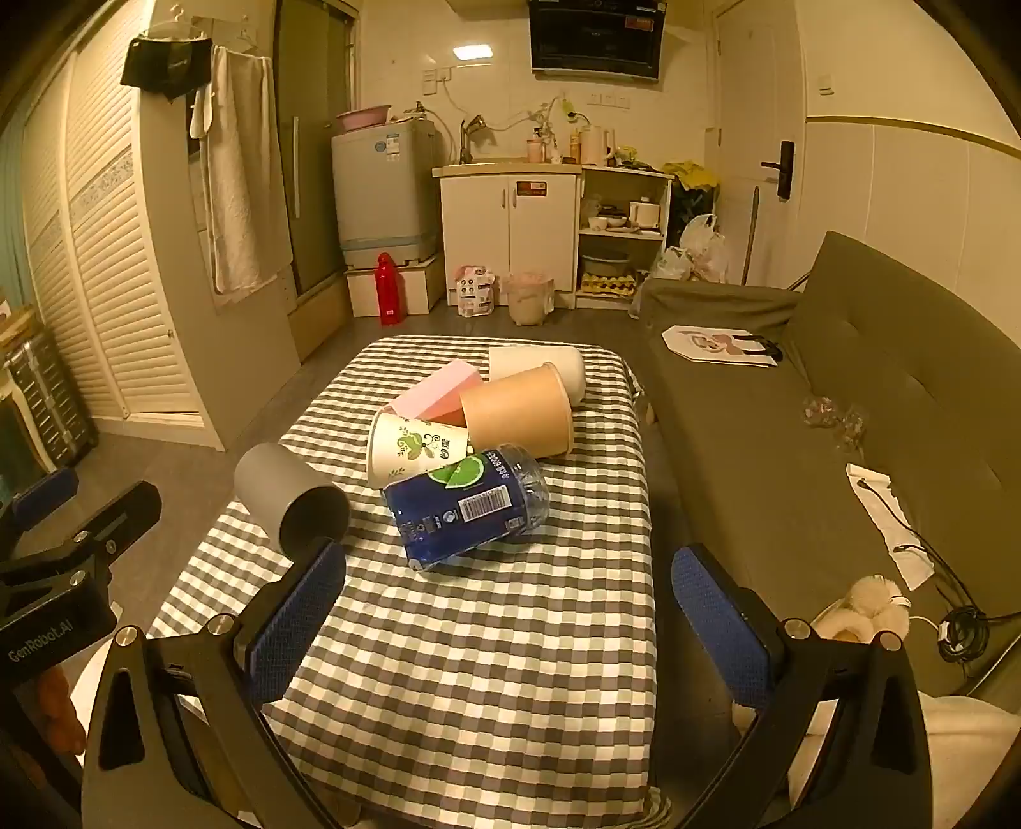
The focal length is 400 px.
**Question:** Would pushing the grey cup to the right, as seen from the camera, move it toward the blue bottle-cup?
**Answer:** yes

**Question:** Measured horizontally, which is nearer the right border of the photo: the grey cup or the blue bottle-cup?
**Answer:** the blue bottle-cup

